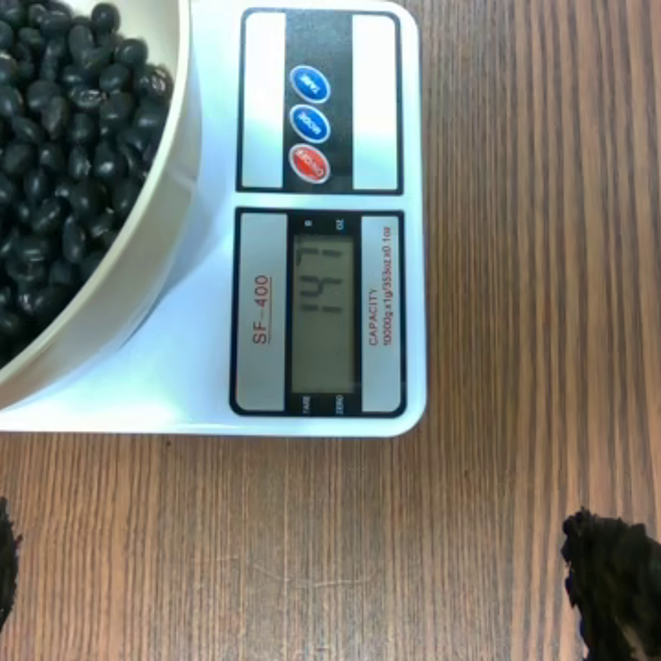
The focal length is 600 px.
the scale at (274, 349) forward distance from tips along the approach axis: 9.9 centimetres
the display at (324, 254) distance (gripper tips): 11.7 centimetres
